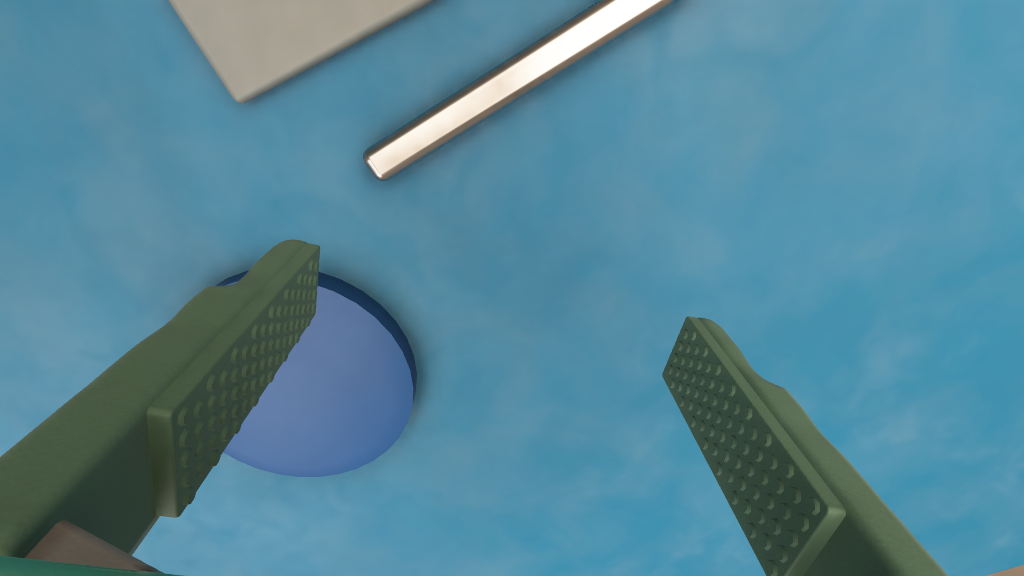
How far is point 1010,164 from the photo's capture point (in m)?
0.209

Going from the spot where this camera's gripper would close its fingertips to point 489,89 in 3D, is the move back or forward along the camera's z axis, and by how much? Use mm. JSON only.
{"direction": "forward", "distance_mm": 35}

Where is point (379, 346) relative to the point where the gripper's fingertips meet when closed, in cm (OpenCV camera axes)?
(-5.5, 1.8, 7.4)

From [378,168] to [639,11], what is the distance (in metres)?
0.108

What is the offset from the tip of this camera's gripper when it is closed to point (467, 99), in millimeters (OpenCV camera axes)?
(-14, -76, 36)

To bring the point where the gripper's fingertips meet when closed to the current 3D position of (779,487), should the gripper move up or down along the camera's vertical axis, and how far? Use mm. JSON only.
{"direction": "down", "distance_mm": 30}

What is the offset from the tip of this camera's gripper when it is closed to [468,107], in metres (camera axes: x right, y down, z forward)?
(-0.013, -0.074, 0.037)

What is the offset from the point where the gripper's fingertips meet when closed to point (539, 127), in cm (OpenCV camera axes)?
(1.3, -7.1, 5.1)

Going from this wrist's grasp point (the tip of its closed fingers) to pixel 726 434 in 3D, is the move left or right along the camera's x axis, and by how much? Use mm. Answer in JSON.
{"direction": "right", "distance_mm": 53}

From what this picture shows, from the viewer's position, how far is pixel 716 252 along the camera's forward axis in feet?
0.727

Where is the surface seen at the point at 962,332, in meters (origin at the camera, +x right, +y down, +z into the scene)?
(0.218, 0.021, 0.243)

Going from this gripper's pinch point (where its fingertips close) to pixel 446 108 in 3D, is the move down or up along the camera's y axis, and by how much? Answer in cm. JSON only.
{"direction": "up", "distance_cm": 7.3}

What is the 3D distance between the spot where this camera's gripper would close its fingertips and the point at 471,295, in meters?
0.082

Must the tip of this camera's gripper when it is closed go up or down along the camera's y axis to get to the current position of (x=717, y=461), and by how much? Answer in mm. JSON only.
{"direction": "down", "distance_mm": 33}

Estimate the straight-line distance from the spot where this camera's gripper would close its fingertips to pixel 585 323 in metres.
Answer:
0.096

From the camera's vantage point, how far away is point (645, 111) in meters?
0.195

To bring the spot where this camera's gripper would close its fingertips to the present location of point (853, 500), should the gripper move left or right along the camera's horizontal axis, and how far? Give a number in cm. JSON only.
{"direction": "right", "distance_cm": 6.2}

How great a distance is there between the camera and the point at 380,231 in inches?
8.37
